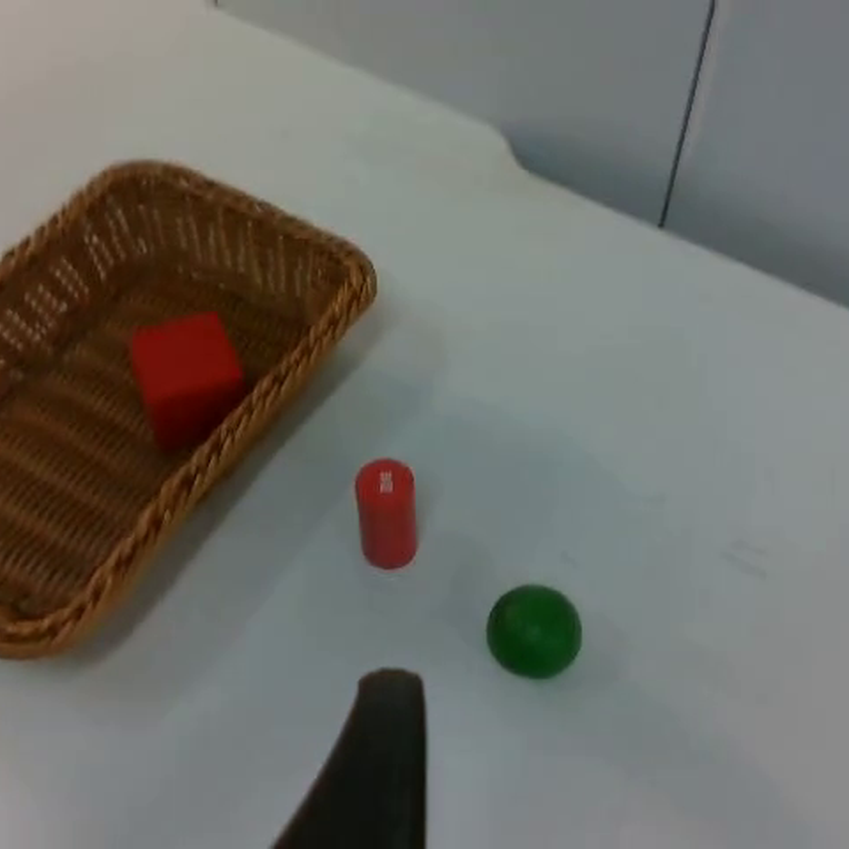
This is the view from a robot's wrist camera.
Width-wise, the green ball @ x=535, y=632 comes in at 4.4cm.
The distance from the red block @ x=184, y=361 to the basket @ x=0, y=487 is 12.8cm.
The picture puts the red block @ x=184, y=361 at a depth of 57.4cm.
